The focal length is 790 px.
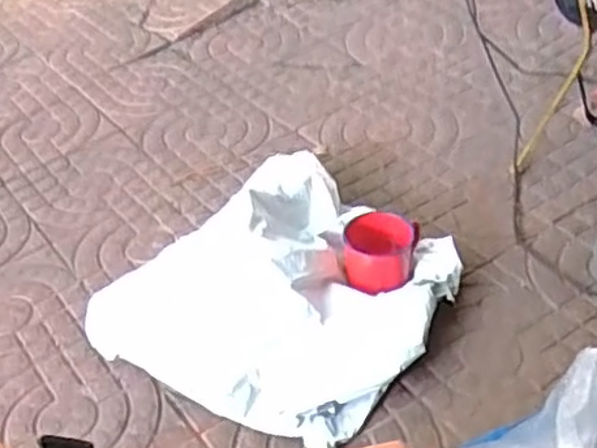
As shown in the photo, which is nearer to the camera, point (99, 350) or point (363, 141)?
point (99, 350)

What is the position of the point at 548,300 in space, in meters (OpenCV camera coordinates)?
(0.340, 0.106, 1.089)

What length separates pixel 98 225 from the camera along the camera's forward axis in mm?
1342

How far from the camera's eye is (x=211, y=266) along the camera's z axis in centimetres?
105.5

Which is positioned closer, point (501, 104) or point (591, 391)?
point (591, 391)

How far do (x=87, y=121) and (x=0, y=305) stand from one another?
22.39 inches

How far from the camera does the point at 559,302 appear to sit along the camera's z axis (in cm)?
108.3

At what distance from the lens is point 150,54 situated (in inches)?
72.55

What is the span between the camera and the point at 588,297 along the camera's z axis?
42.90 inches

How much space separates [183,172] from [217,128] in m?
0.210

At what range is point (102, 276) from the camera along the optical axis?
3.946 ft

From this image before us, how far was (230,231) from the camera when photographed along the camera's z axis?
1082mm

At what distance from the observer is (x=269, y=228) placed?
109.2 centimetres

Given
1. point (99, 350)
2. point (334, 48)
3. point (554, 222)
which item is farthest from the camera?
point (334, 48)

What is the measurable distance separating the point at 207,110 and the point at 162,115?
9.4 centimetres

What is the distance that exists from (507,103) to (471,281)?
466mm

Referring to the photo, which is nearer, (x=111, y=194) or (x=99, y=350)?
(x=99, y=350)

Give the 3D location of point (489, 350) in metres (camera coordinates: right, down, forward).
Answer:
(0.244, 0.164, 1.013)

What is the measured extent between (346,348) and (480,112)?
0.648m

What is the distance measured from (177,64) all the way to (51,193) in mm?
451

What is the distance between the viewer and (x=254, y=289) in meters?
1.033

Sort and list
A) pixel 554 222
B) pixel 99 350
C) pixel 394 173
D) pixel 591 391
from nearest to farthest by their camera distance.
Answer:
pixel 591 391
pixel 99 350
pixel 554 222
pixel 394 173

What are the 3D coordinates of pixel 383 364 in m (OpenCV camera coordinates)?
(0.105, 0.174, 0.970)
